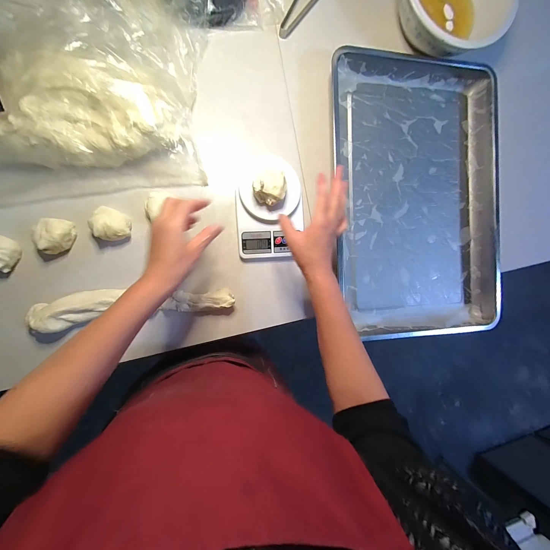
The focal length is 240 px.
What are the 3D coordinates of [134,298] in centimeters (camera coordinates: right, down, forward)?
(-17.2, 2.9, 30.0)

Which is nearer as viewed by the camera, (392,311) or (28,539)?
(28,539)

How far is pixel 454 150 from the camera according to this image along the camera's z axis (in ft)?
1.95

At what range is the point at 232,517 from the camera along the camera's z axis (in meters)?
0.15

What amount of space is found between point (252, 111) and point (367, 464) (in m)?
0.61

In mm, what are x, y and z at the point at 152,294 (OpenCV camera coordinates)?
(-156, 24, 311)

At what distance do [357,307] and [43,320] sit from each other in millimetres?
596

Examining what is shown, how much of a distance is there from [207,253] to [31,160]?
1.039ft

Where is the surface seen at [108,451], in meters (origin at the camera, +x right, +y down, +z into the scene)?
(-0.142, 0.151, 0.209)

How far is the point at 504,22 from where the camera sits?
1.701 ft

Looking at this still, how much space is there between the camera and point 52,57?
38.2 cm

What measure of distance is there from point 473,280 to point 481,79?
0.47m

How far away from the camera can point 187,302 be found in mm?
476

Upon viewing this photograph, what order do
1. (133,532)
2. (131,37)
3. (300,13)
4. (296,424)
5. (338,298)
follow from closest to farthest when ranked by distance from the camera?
(133,532), (296,424), (338,298), (131,37), (300,13)

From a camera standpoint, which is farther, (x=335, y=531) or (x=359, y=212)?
(x=359, y=212)

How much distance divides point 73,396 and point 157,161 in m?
0.39

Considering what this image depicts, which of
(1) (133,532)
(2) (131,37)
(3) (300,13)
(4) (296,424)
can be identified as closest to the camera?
(1) (133,532)

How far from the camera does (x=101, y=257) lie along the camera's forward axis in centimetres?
47.1

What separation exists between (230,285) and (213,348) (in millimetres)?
276

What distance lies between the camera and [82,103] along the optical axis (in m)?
0.41

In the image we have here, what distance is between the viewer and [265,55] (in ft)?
1.69

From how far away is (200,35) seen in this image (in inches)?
18.67

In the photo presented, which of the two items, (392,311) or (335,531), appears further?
(392,311)
